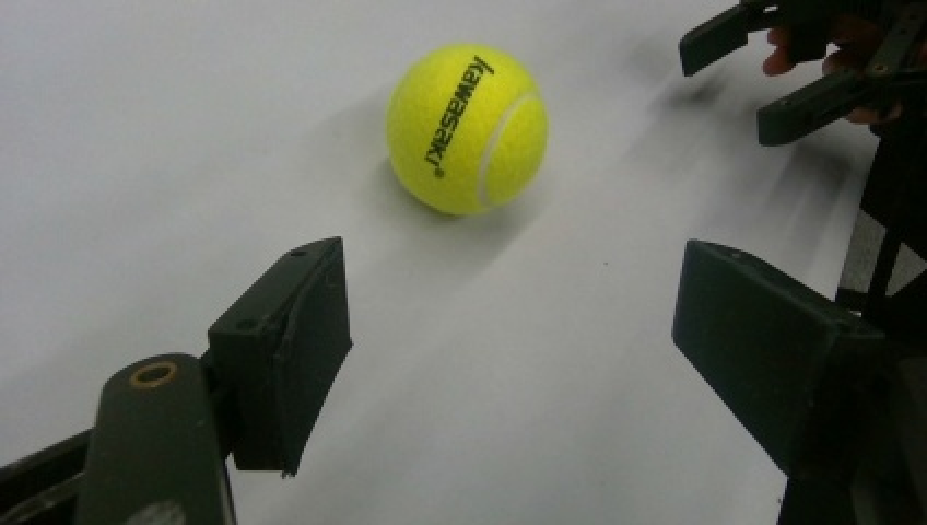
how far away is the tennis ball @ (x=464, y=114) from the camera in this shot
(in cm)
16.4 centimetres.
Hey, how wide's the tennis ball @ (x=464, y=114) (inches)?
Around 2.3 inches across.
